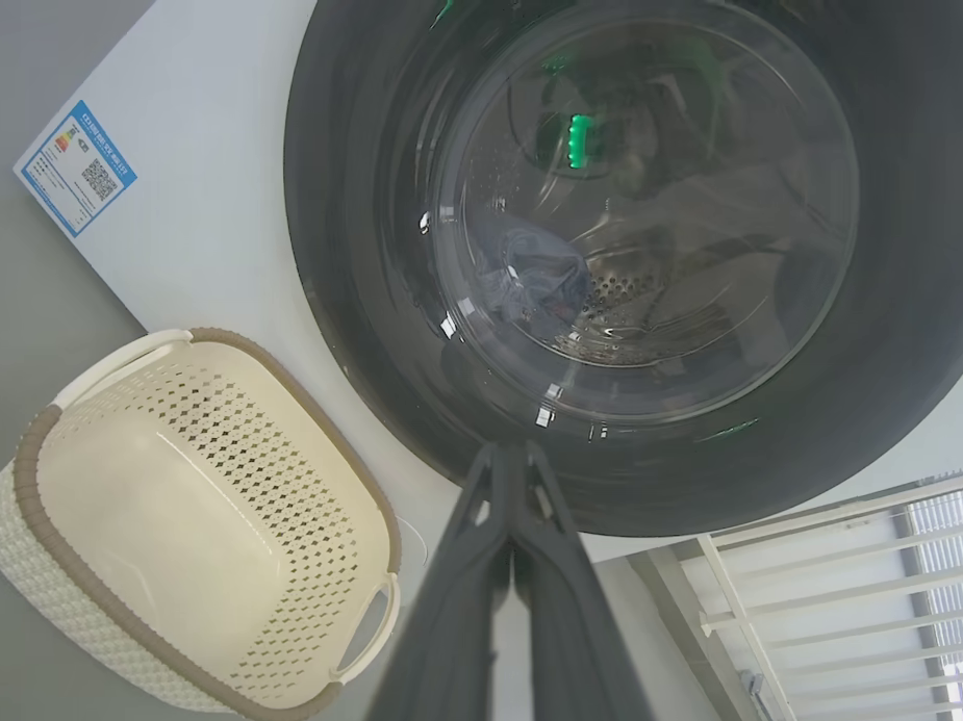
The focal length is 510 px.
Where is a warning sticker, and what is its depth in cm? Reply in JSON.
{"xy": [78, 173], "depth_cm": 40.4}
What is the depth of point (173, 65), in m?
0.350
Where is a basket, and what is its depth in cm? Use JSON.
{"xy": [188, 532], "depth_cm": 47.4}
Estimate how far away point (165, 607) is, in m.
0.431
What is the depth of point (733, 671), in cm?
198.4
